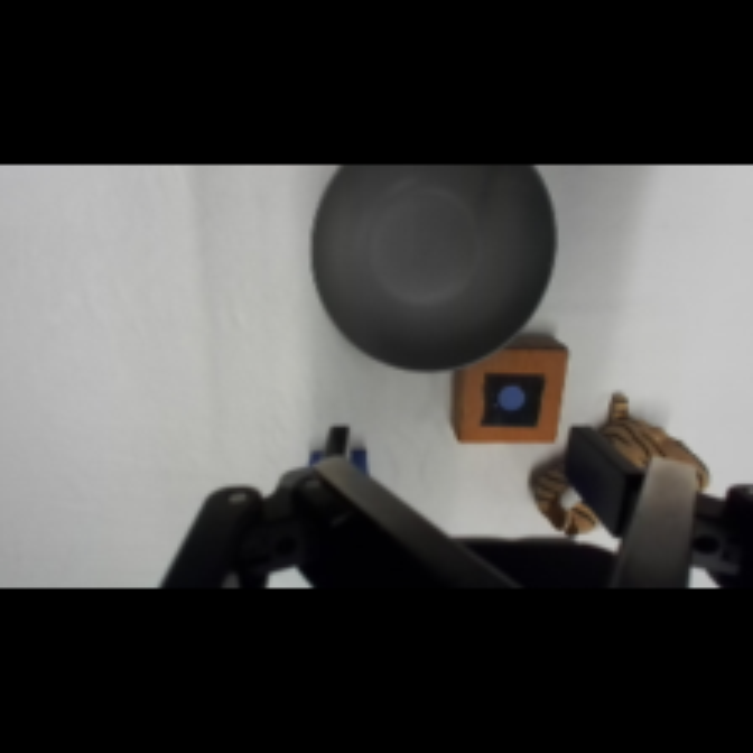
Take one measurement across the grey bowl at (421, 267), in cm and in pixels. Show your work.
Physical size ~ 17.9 cm
Opposite edges: (314, 268), (549, 268)
Apparent size = 549 - 314 = 235 px
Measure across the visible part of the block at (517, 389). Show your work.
Physical size ~ 9.3 cm
Opposite edges: (455, 389), (563, 389)
Apparent size = 563 - 455 = 108 px
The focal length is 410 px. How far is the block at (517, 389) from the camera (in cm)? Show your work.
Depth = focal length * physical size / apparent size = 410 * 9.3 / 108 = 35.3 cm
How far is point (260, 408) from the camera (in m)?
0.406
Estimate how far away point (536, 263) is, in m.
0.313
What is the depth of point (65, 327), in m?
0.384
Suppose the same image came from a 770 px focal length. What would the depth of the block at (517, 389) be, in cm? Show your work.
Depth = focal length * physical size / apparent size = 770 * 9.3 / 108 = 66.3 cm
